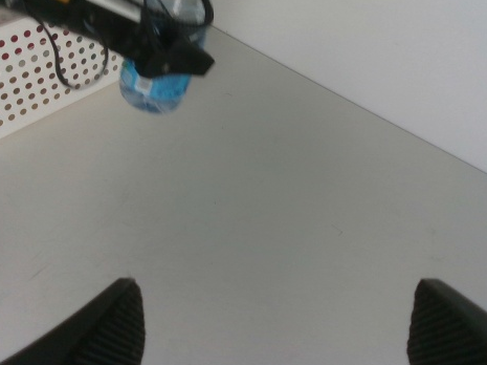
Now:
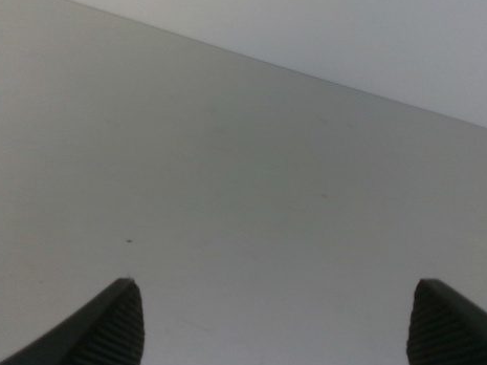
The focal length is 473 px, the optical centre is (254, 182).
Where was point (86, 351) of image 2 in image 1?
on the gripper
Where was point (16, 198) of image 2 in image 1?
[255, 298]
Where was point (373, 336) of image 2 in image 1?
out of view
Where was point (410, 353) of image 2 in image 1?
on the gripper
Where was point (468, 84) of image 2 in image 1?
out of view
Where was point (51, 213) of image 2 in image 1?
[280, 321]
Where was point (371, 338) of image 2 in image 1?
out of view
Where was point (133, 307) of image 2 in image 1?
on the gripper
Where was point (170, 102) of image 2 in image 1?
[397, 217]
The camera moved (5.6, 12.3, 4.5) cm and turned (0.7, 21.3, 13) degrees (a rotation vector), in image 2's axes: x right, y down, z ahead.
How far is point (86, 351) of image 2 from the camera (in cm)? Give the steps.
Same point in image 1: it moves with the camera, so can't triangulate
Depth ≈ 8.4 cm
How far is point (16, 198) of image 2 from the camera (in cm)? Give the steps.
Same point in image 1: (255, 298)
Lens distortion: small
With the camera's turn undone = (255, 298) rotated by (-0.7, -21.3, -13) degrees = (102, 329)
Parallax in y = 329 − 198 = 131 px
Pixels from centre = 329 − 182 = 147 px
Depth = (focal length × move down − pixels from centre × move ahead) ÷ parallax = (473 × 12.3 − 147 × 4.5) ÷ 131 = (5817.9 − 661.5) ÷ 131 = 5156.4 ÷ 131 = 39.4 cm
